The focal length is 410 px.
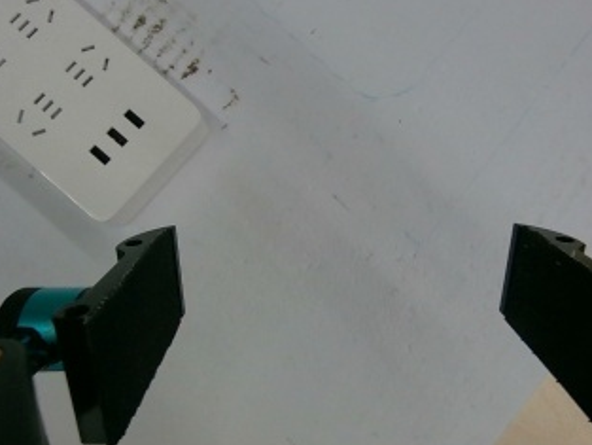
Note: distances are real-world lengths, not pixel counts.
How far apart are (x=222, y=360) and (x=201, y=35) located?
0.687 feet

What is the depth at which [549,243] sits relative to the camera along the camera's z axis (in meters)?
0.09

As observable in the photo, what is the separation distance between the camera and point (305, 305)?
261 millimetres

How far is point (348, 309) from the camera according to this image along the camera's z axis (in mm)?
262

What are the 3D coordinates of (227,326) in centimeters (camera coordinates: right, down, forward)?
(-4.2, 6.5, 25.7)

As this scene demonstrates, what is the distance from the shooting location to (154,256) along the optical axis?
3.46 inches

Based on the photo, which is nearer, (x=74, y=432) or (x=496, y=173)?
(x=74, y=432)

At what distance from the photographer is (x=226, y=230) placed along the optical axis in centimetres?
26.1

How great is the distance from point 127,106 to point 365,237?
16.3 centimetres

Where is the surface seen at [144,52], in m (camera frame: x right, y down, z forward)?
(-0.098, -0.110, 0.265)

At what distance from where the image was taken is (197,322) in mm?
256

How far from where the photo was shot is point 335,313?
0.858 feet

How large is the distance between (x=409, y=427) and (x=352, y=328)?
72 millimetres

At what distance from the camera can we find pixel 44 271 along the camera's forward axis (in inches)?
9.91

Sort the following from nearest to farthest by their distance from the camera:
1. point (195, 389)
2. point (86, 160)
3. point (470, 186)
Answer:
point (86, 160) → point (195, 389) → point (470, 186)

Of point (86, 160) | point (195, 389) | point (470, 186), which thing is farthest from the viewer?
point (470, 186)

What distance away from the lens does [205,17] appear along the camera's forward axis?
0.27 m

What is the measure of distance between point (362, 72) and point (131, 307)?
241 mm

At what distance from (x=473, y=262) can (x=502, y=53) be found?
146mm

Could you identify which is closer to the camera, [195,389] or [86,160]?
[86,160]

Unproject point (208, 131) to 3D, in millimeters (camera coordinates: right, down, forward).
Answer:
(-56, -58, 264)

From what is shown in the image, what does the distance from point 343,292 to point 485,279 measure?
3.75 inches

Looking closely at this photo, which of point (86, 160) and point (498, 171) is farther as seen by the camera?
point (498, 171)
